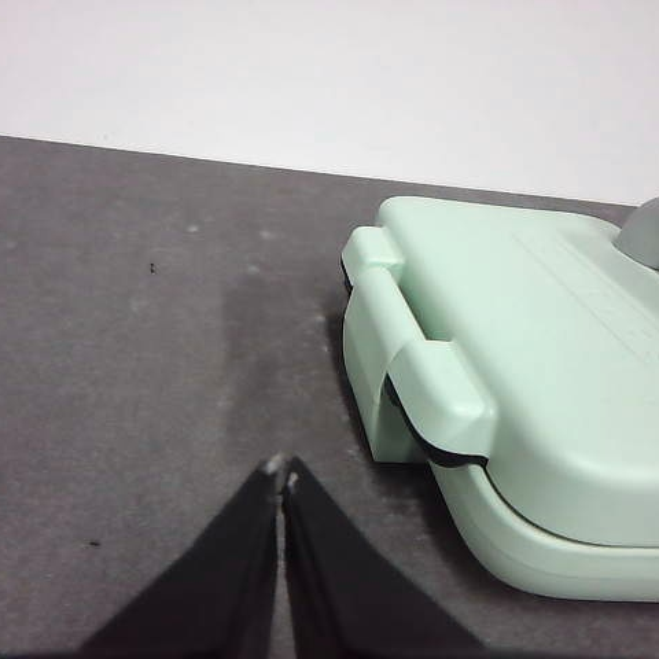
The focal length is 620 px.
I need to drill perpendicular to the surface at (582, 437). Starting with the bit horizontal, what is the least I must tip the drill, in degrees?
84
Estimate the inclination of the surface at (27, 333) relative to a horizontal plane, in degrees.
0
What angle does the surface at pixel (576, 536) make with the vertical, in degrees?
2
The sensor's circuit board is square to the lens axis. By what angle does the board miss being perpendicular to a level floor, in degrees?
30
